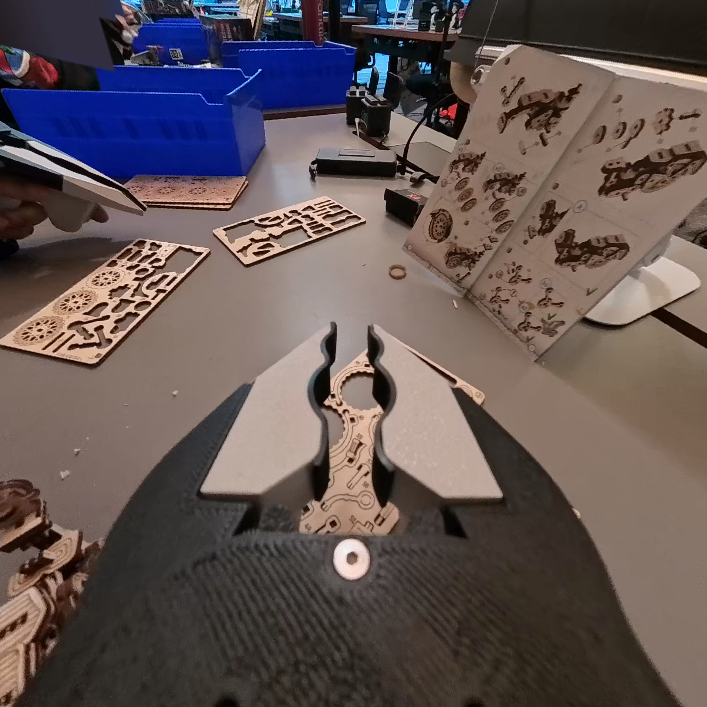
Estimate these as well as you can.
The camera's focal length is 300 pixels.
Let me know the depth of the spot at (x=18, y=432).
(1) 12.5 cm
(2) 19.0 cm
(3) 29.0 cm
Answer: (2)
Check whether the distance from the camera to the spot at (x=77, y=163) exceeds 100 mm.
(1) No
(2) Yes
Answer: (2)
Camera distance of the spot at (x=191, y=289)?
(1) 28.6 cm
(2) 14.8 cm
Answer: (1)
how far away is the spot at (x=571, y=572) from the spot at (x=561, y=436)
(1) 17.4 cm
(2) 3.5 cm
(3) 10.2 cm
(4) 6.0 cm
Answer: (1)
